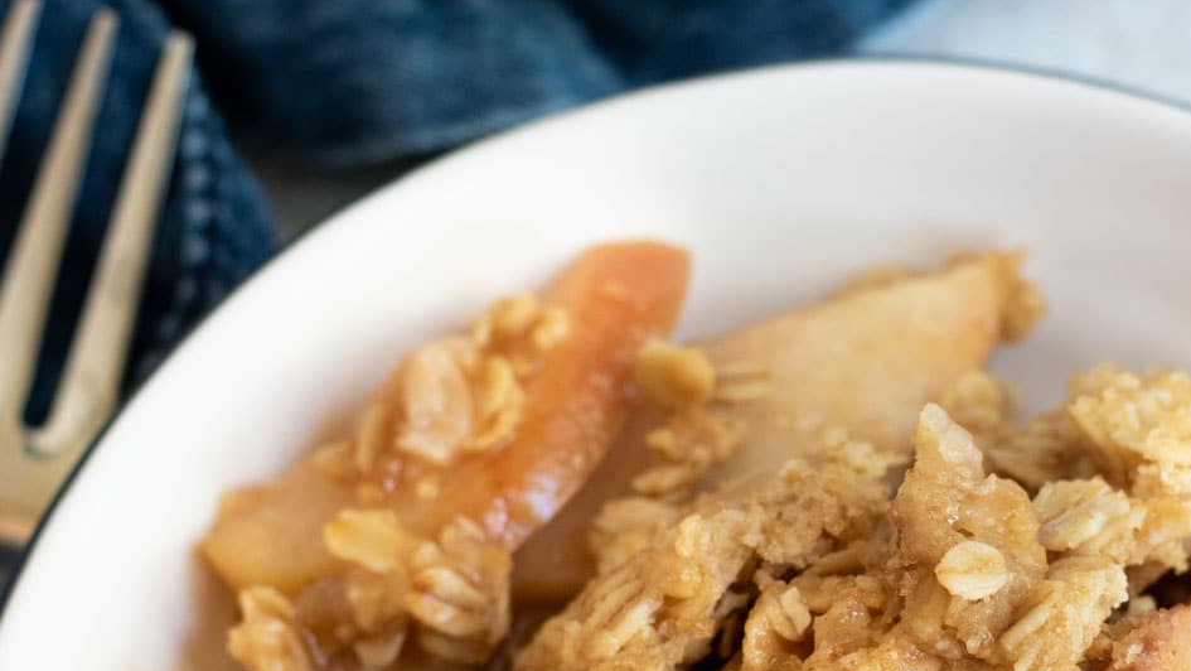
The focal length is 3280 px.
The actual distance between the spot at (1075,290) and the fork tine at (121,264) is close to 11.1cm.
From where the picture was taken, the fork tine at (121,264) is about 37.9cm away.
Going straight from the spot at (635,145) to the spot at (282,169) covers 8.0cm.
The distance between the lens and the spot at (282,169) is 41.3cm.
